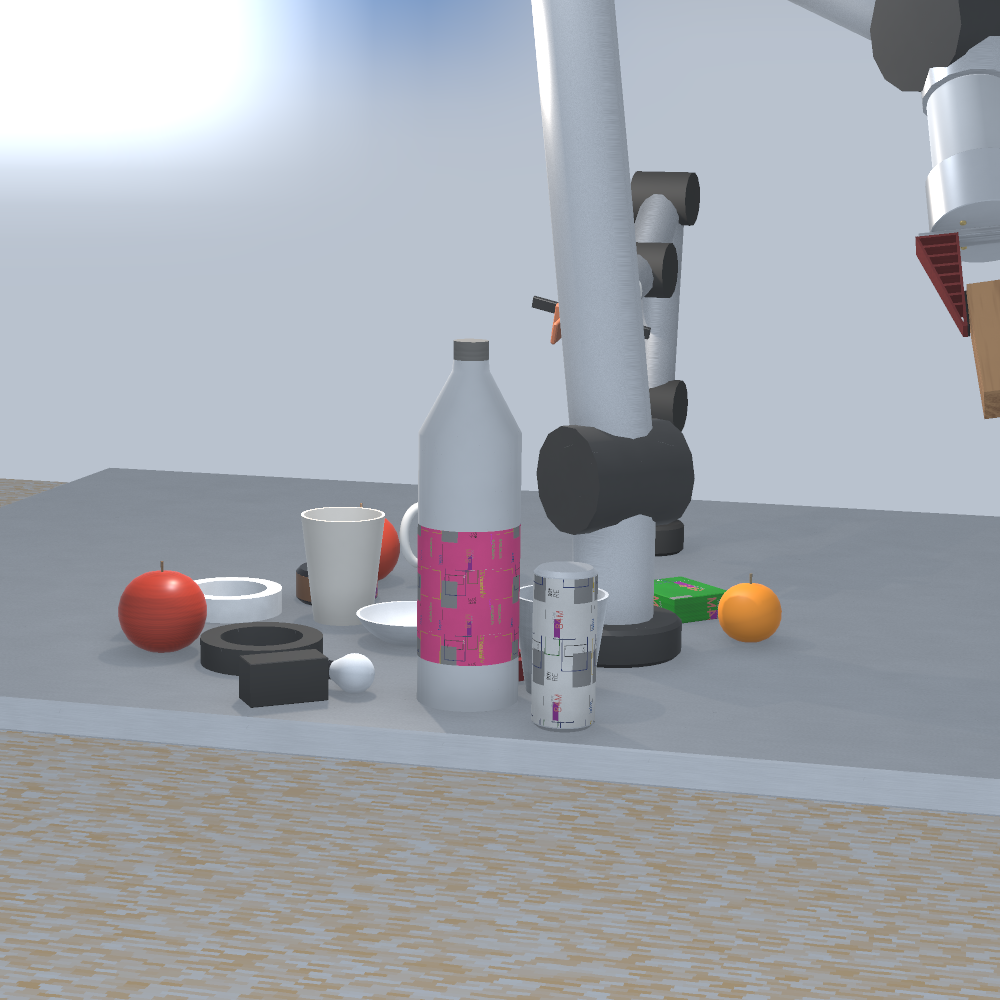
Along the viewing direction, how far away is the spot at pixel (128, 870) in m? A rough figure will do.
3.4 metres
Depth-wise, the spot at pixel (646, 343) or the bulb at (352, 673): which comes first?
the bulb at (352, 673)
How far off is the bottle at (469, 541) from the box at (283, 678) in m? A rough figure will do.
0.2 metres
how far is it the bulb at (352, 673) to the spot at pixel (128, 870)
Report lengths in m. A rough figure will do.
1.7 metres
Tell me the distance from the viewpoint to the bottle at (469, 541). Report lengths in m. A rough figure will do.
1.8 metres
